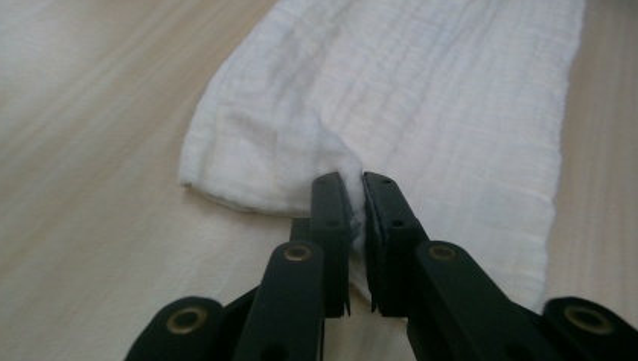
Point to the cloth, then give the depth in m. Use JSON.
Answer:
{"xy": [424, 95], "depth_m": 0.139}

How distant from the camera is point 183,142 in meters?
0.12

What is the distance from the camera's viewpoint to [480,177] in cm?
11.1

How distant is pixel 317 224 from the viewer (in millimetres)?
76

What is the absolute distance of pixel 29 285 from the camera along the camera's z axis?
3.64 inches

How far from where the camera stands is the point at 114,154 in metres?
0.11

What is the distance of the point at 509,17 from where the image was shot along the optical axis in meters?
0.18

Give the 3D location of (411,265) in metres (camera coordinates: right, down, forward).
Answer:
(0.021, 0.019, 0.074)

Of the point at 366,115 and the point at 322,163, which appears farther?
the point at 366,115

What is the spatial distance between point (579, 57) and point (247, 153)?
7.48 inches

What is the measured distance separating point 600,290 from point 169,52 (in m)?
0.19

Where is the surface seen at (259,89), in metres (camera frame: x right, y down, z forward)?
(-0.019, -0.029, 0.105)

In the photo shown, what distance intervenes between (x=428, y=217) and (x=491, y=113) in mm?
74

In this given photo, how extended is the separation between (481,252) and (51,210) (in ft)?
0.44

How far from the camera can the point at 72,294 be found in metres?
0.09

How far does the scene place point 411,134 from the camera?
0.12m

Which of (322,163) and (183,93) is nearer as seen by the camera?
(322,163)

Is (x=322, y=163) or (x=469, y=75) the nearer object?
(x=322, y=163)
